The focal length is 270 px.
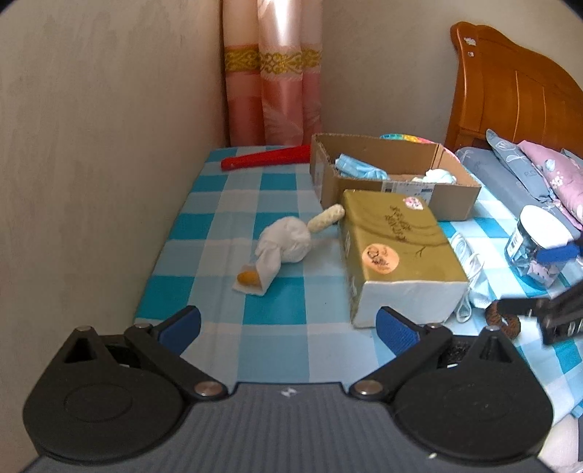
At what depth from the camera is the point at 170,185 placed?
1.068 ft

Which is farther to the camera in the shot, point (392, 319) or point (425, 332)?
point (392, 319)

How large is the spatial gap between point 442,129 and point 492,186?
19.52 inches

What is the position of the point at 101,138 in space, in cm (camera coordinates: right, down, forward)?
(-15.0, -8.6, 16.9)

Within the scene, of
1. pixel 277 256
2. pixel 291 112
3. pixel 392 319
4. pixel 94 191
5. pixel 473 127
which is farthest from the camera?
pixel 473 127

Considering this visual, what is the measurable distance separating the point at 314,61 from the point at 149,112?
480 millimetres

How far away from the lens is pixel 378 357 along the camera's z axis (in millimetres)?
200

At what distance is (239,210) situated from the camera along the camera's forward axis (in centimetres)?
35.6

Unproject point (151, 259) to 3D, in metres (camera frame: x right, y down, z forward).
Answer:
(-0.151, 0.017, 0.272)

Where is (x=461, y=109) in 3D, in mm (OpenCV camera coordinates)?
(744, -579, 878)

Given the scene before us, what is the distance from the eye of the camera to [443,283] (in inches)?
7.24

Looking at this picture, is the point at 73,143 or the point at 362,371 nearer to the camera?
the point at 73,143

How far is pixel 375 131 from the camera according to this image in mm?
1147

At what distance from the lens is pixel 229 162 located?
0.448 m

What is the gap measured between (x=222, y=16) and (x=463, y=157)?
1.036m

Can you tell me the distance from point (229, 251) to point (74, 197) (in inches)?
7.07

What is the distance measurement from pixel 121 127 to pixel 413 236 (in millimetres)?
280

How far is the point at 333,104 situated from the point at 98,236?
1.133 meters

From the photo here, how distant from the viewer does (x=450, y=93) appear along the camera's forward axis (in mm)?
972

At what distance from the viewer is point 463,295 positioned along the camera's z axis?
0.199m

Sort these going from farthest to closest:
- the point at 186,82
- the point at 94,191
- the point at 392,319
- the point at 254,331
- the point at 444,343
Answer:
the point at 186,82 → the point at 254,331 → the point at 94,191 → the point at 392,319 → the point at 444,343

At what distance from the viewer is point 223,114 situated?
1.992ft

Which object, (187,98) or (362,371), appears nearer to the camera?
(362,371)
